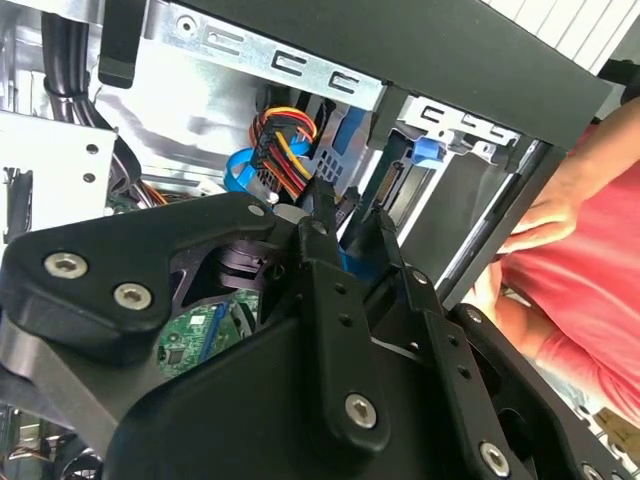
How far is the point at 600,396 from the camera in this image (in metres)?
0.727

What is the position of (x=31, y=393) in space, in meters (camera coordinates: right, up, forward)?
(-0.050, -0.027, 0.068)

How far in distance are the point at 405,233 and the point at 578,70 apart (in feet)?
0.371

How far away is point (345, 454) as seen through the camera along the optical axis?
5.8 cm

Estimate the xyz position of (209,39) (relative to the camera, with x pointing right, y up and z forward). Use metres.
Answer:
(-0.031, 0.057, 0.112)

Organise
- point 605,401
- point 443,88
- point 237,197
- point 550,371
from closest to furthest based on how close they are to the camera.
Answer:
1. point 237,197
2. point 443,88
3. point 605,401
4. point 550,371

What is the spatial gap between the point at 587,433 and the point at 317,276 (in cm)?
7.0

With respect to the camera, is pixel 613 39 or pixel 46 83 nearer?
pixel 46 83

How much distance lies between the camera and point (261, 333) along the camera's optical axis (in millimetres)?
78

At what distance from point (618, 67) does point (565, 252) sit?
1.212 ft

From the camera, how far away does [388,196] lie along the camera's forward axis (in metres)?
0.207

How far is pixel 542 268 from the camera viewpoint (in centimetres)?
75.3

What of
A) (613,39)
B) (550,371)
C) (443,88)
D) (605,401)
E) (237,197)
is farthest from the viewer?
(550,371)

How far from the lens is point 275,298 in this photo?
110 mm

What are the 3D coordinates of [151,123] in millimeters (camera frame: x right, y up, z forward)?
(-119, 82, 282)

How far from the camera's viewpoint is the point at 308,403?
0.216ft

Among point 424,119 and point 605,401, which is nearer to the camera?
point 424,119

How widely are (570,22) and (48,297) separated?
505 mm

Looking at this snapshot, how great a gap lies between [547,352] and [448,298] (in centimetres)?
64.9

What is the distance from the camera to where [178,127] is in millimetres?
293

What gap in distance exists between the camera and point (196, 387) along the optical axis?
0.062 meters

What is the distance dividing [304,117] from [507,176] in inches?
4.58

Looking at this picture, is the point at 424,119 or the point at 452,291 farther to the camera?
the point at 452,291
